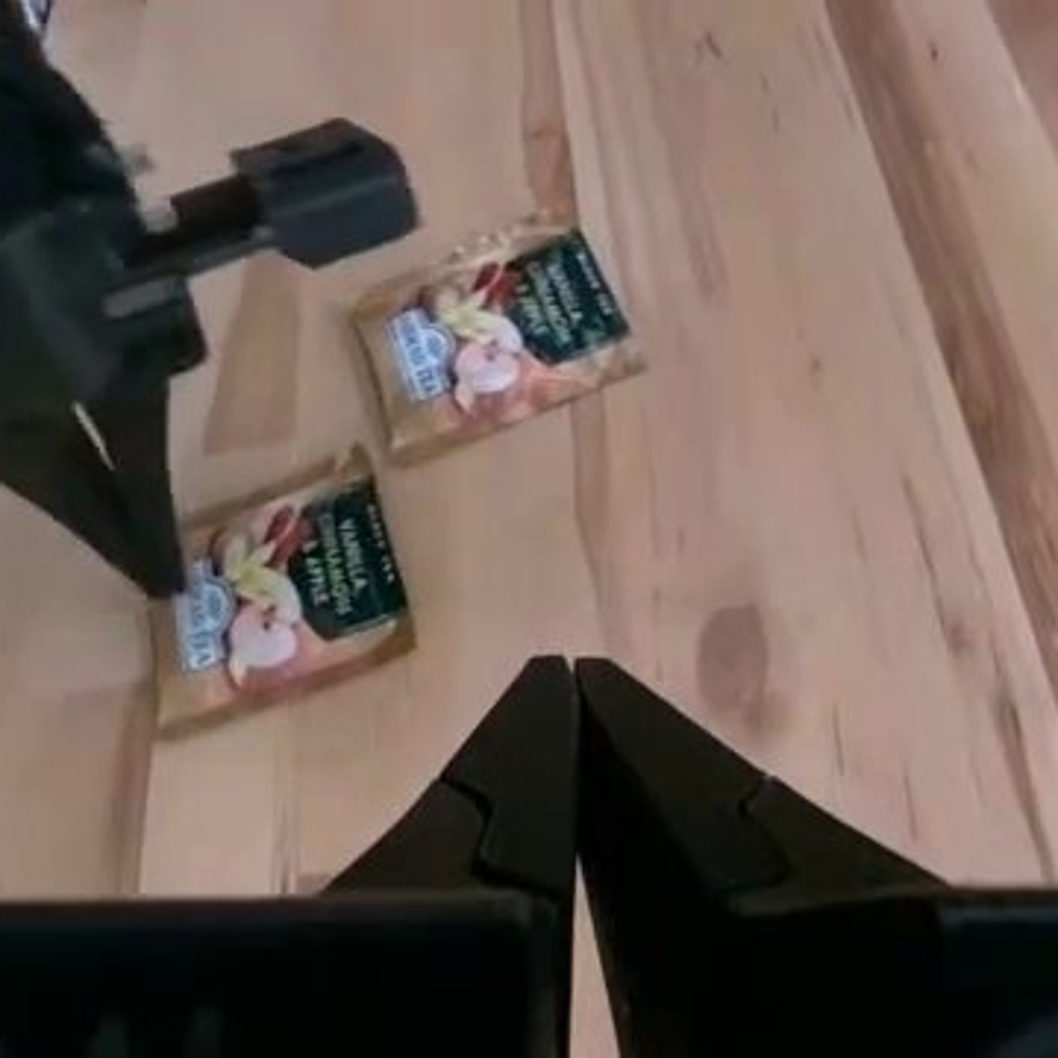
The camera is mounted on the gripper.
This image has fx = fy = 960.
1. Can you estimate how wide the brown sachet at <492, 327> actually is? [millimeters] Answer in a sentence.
The real width of the brown sachet at <492, 327> is roughly 75 mm.
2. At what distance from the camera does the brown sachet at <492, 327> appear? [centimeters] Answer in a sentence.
The camera is separated from the brown sachet at <492, 327> by 28.2 cm.
